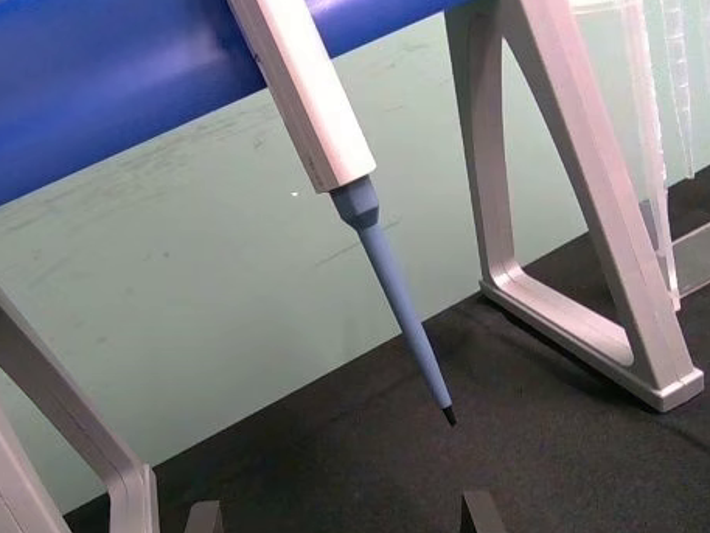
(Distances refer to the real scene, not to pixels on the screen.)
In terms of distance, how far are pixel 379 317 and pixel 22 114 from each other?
1.954 ft

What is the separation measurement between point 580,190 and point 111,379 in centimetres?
57.2

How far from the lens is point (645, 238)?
0.942ft

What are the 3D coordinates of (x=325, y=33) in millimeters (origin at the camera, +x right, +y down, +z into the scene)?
(-12, -94, 248)

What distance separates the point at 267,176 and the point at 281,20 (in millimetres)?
472

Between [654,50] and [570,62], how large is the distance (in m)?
0.658

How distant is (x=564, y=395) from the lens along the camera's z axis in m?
0.334

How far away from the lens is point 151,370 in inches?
27.29

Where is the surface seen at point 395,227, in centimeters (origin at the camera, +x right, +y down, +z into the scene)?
(4.9, -4.8, 76.4)

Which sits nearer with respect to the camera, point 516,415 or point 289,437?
point 516,415

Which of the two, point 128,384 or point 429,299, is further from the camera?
point 429,299

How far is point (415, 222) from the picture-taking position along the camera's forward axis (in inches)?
30.48

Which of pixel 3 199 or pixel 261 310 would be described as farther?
pixel 261 310

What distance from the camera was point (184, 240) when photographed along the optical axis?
66.3cm

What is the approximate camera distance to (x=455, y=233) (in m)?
0.804

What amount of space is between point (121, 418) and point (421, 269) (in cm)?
41.0

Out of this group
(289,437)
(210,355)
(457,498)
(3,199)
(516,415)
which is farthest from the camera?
(210,355)

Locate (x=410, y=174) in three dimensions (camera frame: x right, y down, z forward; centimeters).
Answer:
(6.7, -11.1, 75.3)

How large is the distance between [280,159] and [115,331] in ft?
0.869

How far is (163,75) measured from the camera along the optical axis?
234 millimetres

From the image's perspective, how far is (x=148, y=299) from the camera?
0.666 meters

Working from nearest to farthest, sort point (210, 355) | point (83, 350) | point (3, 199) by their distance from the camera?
1. point (3, 199)
2. point (83, 350)
3. point (210, 355)

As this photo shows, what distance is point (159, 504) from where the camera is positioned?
0.368 m
